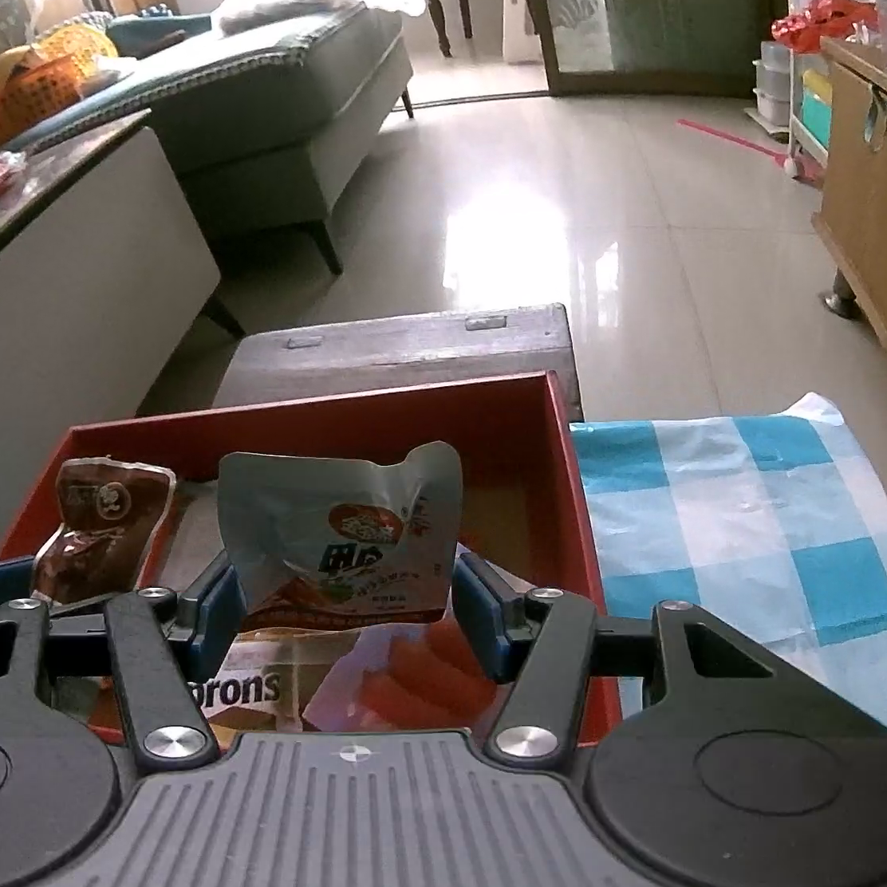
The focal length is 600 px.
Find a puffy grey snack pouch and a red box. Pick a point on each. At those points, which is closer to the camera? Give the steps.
Puffy grey snack pouch: pixel (344, 540), depth ≈ 12.9 cm
Red box: pixel (584, 520), depth ≈ 20.3 cm
Compare the depths: 12.9 < 20.3
Closer to the camera: puffy grey snack pouch
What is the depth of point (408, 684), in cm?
19.4
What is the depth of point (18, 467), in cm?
52.6
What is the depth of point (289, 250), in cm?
110.8
